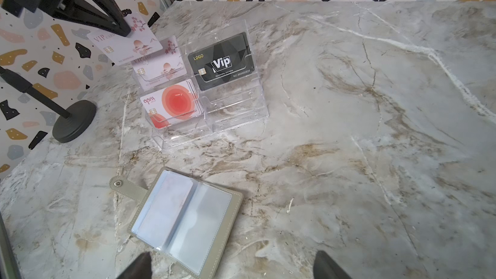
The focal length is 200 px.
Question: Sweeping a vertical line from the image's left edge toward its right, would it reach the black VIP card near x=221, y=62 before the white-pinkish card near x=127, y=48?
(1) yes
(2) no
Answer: (2)

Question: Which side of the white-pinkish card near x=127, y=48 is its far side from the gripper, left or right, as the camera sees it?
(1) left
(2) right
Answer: (1)

